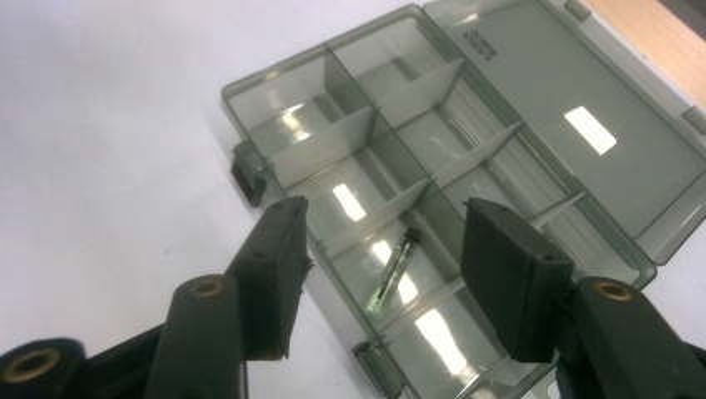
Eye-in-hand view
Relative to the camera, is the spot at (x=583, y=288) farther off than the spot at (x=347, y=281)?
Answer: no
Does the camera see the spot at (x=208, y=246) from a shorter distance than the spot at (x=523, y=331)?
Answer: no
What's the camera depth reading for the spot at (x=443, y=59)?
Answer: 22.1 centimeters
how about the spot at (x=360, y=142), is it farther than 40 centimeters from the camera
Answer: no
